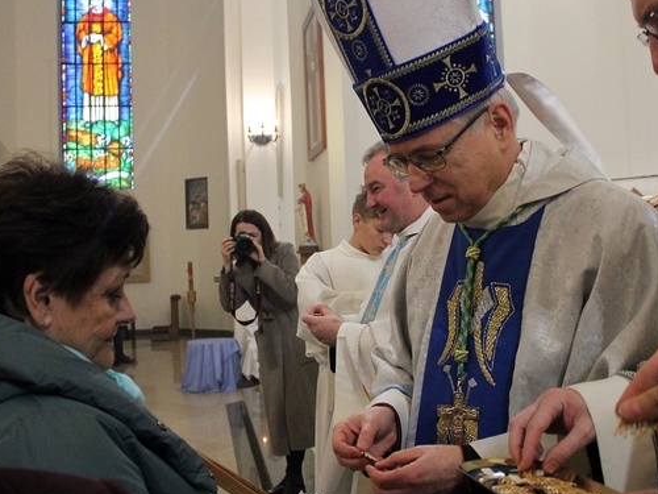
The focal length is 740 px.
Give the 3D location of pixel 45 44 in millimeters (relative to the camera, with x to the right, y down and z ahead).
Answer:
(-5579, -3984, 14740)

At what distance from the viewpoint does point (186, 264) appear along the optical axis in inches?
594

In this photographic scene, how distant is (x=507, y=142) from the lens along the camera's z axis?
1.88 meters

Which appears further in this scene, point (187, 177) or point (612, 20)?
point (187, 177)

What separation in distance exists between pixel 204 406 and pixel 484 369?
21.3ft

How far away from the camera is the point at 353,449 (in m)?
1.69

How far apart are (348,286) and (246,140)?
214 inches

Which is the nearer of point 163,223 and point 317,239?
point 317,239

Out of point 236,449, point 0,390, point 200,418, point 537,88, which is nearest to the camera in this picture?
point 0,390

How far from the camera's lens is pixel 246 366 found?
30.2 ft

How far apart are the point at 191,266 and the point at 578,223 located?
43.1 feet

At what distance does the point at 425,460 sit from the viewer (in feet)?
4.76

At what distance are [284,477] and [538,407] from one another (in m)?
3.65

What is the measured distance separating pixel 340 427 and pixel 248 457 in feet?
13.4

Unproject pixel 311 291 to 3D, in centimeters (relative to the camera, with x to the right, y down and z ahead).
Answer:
(-10, 26, 429)

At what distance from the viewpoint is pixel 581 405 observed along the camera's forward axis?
1.40 meters

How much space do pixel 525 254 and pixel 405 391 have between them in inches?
19.9

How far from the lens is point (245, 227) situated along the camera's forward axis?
512cm

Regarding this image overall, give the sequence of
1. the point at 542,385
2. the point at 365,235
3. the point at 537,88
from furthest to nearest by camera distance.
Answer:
the point at 365,235 > the point at 537,88 > the point at 542,385

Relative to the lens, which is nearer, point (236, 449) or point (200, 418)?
point (236, 449)

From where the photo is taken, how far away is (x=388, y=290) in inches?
111

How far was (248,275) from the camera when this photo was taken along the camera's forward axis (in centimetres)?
506

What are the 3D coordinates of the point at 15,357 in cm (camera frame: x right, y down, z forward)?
(-49, 17, 117)
